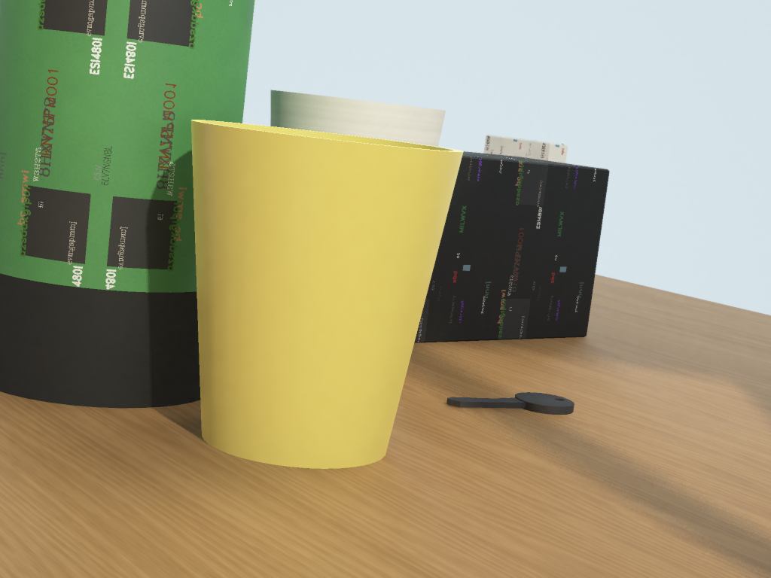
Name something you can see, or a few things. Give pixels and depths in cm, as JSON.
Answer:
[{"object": "cup", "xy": [310, 286], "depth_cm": 37.5}]

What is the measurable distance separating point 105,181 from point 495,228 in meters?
0.268

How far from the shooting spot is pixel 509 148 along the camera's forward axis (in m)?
3.855

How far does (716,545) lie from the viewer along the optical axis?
362mm

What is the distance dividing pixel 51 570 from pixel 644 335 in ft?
1.659

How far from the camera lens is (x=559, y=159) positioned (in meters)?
3.753

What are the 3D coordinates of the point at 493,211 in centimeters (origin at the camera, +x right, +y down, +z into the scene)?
(5.4, -3.8, 64.4)

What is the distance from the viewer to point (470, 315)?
647mm

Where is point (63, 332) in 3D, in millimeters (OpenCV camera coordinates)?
(-107, 14, 429)

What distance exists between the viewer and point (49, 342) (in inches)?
16.94

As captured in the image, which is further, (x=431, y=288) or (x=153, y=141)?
(x=431, y=288)

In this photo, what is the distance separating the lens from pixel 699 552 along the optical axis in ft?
1.161

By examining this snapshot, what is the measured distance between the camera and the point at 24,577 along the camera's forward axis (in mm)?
281

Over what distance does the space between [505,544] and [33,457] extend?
13.7cm

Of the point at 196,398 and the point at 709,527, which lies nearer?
the point at 709,527

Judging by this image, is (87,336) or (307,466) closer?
(307,466)

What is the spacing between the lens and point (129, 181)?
42.5 cm

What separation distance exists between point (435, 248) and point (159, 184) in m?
0.097
